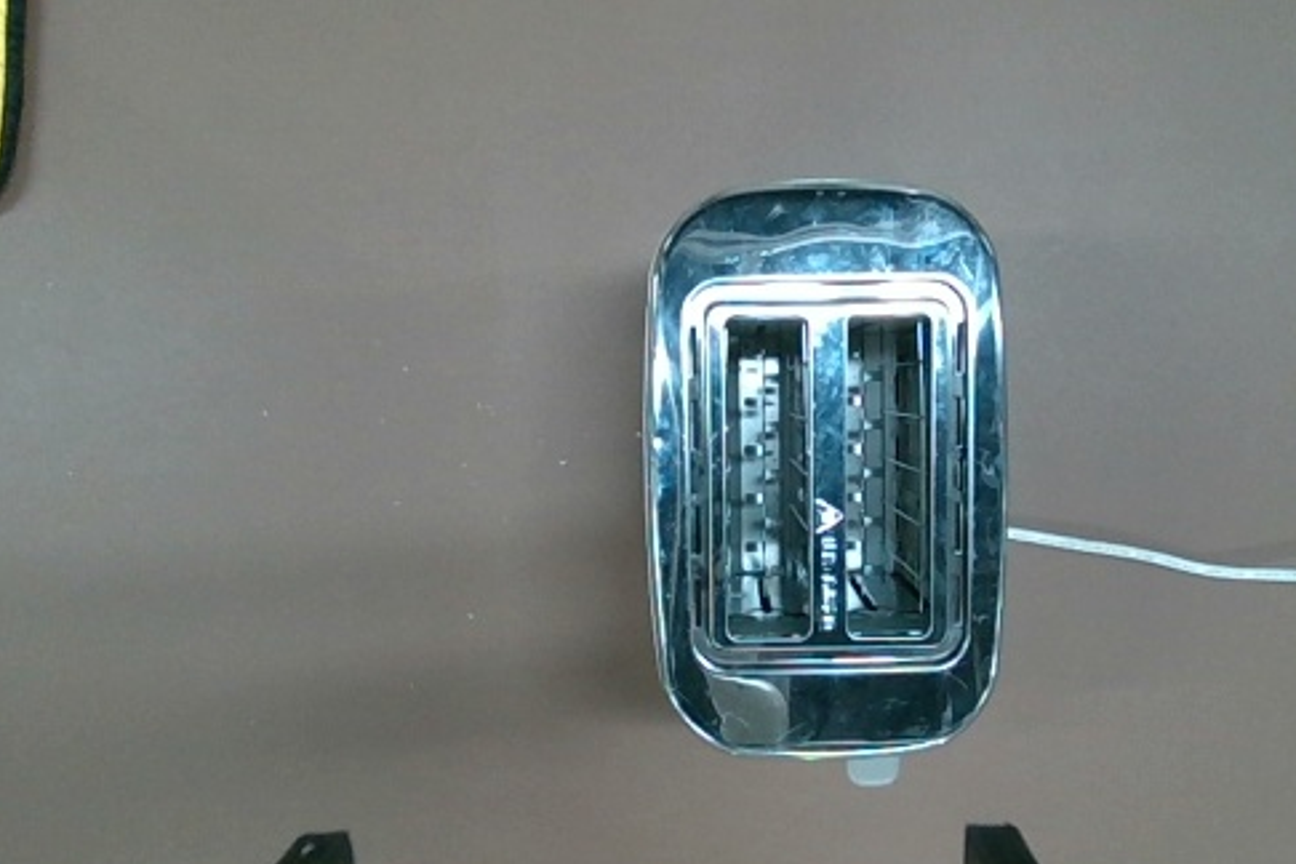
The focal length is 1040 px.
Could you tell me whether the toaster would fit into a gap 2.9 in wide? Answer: no
